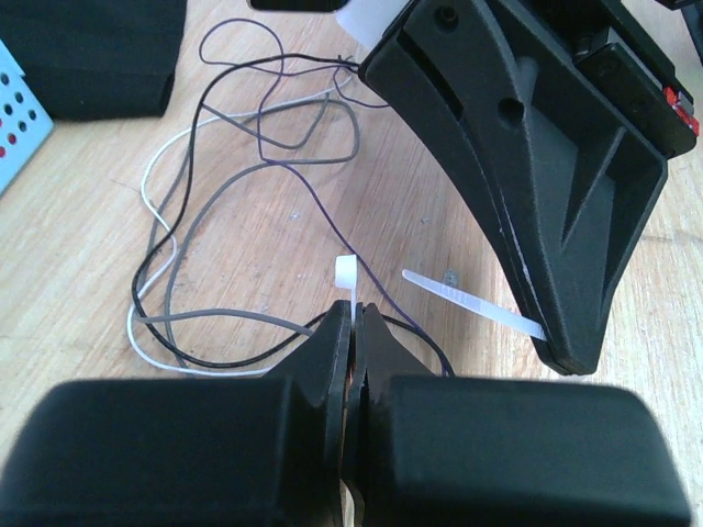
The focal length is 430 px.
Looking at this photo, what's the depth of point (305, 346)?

About 10.0 cm.

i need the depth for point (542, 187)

About 13.2 cm.

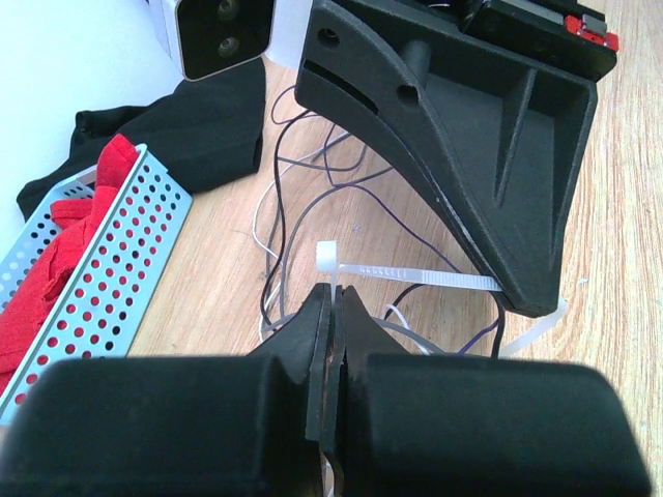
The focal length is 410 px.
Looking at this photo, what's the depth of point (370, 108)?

About 14.3 cm.

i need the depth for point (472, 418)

About 3.1 cm.

